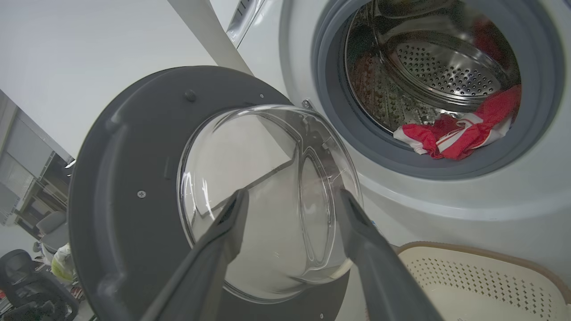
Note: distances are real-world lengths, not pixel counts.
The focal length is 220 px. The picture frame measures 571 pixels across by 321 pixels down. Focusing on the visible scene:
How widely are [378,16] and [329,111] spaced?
0.893 feet

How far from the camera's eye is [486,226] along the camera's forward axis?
1.114ft

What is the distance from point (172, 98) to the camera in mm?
239

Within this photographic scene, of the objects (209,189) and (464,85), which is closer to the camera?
(209,189)

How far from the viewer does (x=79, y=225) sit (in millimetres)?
181

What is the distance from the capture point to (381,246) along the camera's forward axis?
7.0 centimetres

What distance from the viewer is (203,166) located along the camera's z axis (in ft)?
0.76

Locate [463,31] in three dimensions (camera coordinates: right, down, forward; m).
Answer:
(0.362, -0.263, 0.426)

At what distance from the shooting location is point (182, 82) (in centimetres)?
25.1

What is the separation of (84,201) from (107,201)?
21 mm

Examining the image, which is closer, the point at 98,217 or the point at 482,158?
the point at 98,217

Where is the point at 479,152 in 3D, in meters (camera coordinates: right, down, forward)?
(0.279, -0.011, 0.305)

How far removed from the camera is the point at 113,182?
193 millimetres

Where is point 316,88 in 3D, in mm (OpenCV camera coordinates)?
(57, -132, 405)

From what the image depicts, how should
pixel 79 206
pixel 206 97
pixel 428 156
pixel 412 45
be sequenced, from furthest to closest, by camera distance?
pixel 412 45 → pixel 428 156 → pixel 206 97 → pixel 79 206

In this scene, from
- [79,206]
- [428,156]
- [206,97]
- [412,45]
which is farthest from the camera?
[412,45]

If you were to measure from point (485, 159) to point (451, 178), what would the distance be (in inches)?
2.42

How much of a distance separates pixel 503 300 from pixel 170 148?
0.60m

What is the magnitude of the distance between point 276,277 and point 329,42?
31.8 centimetres

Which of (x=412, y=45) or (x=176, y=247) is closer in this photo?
(x=176, y=247)

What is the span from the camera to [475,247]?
1.241 ft

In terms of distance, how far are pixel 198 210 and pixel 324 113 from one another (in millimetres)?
315

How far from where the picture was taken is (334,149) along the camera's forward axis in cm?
32.4
